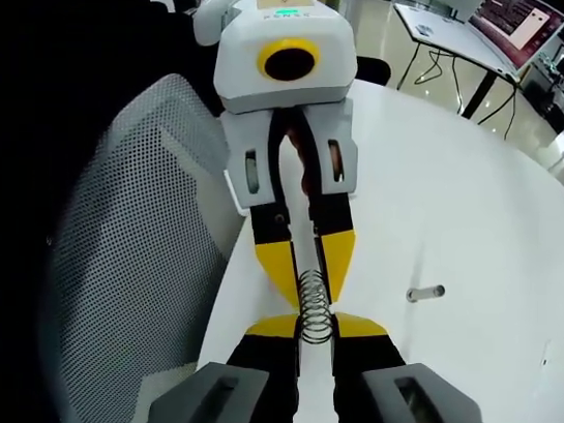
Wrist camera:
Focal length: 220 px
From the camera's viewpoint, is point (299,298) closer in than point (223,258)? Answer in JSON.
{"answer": true}

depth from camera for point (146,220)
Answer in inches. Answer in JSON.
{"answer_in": 7.2}

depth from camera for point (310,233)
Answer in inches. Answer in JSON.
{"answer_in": 9.8}

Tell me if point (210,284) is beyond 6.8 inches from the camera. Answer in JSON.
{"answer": true}

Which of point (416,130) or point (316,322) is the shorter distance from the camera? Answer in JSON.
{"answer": "point (316,322)"}

